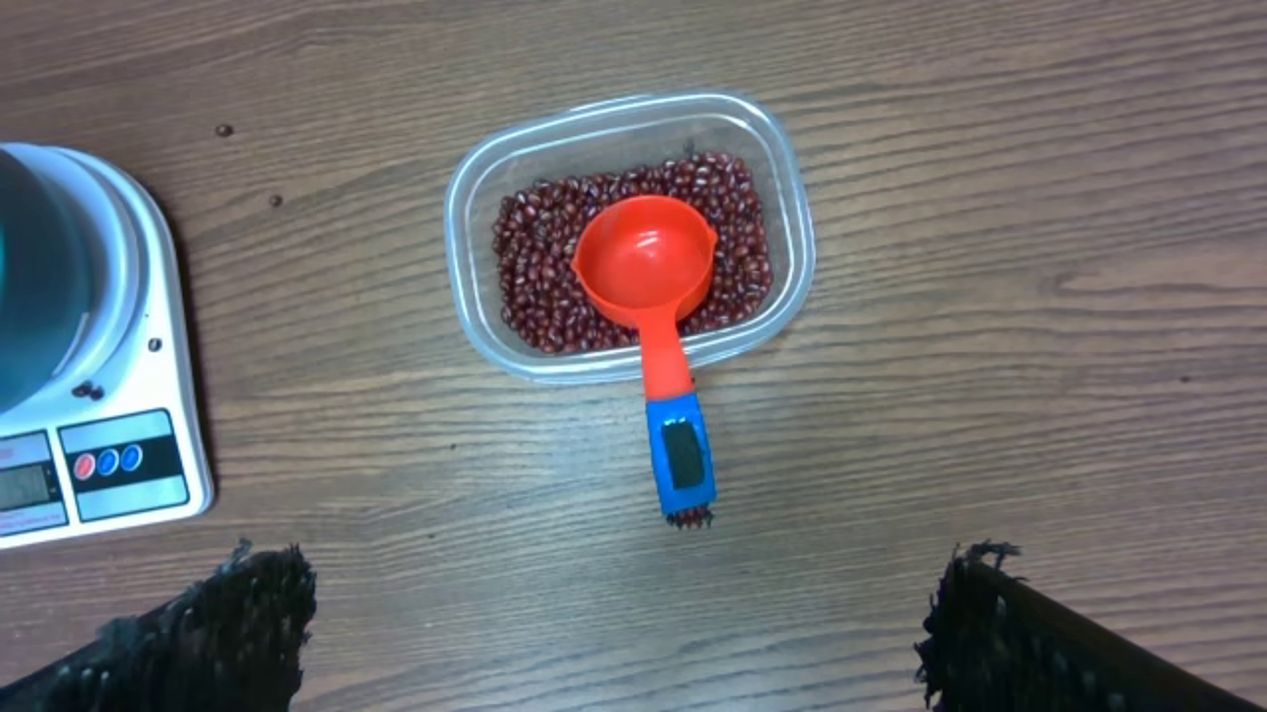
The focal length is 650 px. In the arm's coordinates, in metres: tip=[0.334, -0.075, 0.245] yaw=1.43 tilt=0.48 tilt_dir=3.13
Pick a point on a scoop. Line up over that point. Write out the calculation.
Scoop: at (648, 240)
Going straight down, the gripper lands at: (657, 459)
Gap right in the picture ≈ -0.006 m
Gap up in the picture ≈ 0.100 m
Picture right, in the arm's axes = (cos(yaw), sin(yaw)) = (cos(1.43), sin(1.43)) = (0.140, 0.990)
Picture up, in the arm's axes = (-sin(yaw), cos(yaw)) = (-0.990, 0.140)
Move = gap right × picture right + gap up × picture up = -0.006 × (0.140, 0.990) + 0.100 × (-0.990, 0.140) = (-0.100, 0.008) m
Target = tip + move = (0.334, -0.075) + (-0.100, 0.008) = (0.234, -0.067) m
Length of the move = √((-0.100)² + 0.008²) = 0.100 m
Lined up before the move (within 0.02 m)? 0.100 ≥ 0.02, so no
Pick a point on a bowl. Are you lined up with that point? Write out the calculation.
Bowl: at (604, 137)
Going straight down, the gripper lands at: (657, 459)
Gap right in the picture ≈ -0.024 m
Gap up in the picture ≈ 0.142 m
Picture right, in the arm's axes = (cos(yaw), sin(yaw)) = (cos(1.43), sin(1.43)) = (0.140, 0.990)
Picture up, in the arm's axes = (-sin(yaw), cos(yaw)) = (-0.990, 0.140)
Move = gap right × picture right + gap up × picture up = -0.024 × (0.140, 0.990) + 0.142 × (-0.990, 0.140) = (-0.144, -0.004) m
Target = tip + move = (0.334, -0.075) + (-0.144, -0.004) = (0.190, -0.079) m
Length of the move = √((-0.144)² + (-0.004)²) = 0.144 m
Lined up (within 0.02 m)? 0.144 ≥ 0.02, so no
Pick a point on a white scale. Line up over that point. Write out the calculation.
White scale: at (103, 455)
Going straight down, the gripper lands at: (657, 459)
Gap right in the picture ≈ -0.310 m
Gap up in the picture ≈ -0.012 m
Picture right, in the arm's axes = (cos(yaw), sin(yaw)) = (cos(1.43), sin(1.43)) = (0.140, 0.990)
Picture up, in the arm's axes = (-sin(yaw), cos(yaw)) = (-0.990, 0.140)
Move = gap right × picture right + gap up × picture up = -0.310 × (0.140, 0.990) + (-0.012) × (-0.990, 0.140) = (-0.032, -0.309) m
Target = tip + move = (0.334, -0.075) + (-0.032, -0.309) = (0.302, -0.384) m
Length of the move = √((-0.032)² + (-0.309)²) = 0.311 m
Lined up before the move (within 0.02 m)? 0.311 ≥ 0.02, so no
